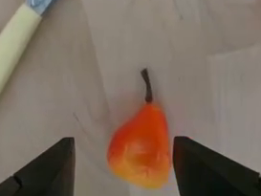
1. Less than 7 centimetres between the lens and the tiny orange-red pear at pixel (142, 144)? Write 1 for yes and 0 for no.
0
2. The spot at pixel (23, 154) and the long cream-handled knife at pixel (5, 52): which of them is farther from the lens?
spot at pixel (23, 154)
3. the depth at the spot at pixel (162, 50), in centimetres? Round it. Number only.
14
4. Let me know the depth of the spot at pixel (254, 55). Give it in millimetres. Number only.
135
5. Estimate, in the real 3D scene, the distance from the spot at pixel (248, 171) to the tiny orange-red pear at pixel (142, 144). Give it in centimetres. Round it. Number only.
6
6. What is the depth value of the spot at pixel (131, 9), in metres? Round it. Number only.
0.13
